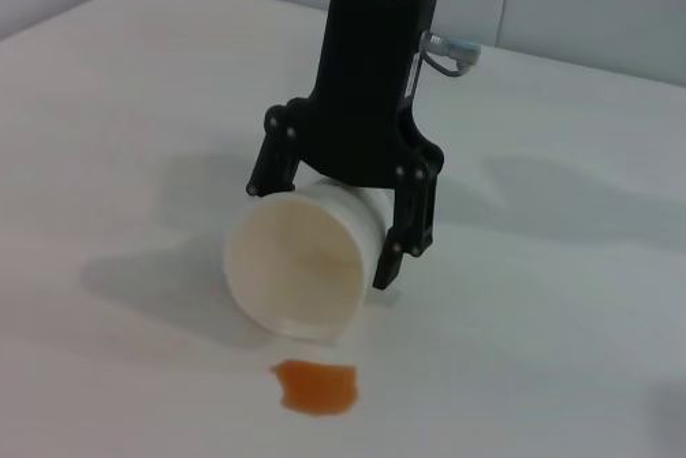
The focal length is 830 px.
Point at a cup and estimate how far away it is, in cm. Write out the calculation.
Pixel: (298, 263)
Edges: (277, 332), (324, 179)
Apparent span = √((324 - 277)² + (332 - 179)²) = 160 px
True span ≈ 7.7 cm
Distance from the camera = focal length × true span / apparent span = 830 × 7.7 / 160 = 39.9 cm
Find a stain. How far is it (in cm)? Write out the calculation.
Pixel: (317, 387)
Edges: (280, 385), (356, 392)
Apparent span = √((356 - 280)² + (392 - 385)²) = 76 px
True span ≈ 3.4 cm
Distance from the camera = focal length × true span / apparent span = 830 × 3.4 / 76 = 37.1 cm
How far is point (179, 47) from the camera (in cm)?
71.2
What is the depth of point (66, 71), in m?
0.625
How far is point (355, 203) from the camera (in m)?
0.401
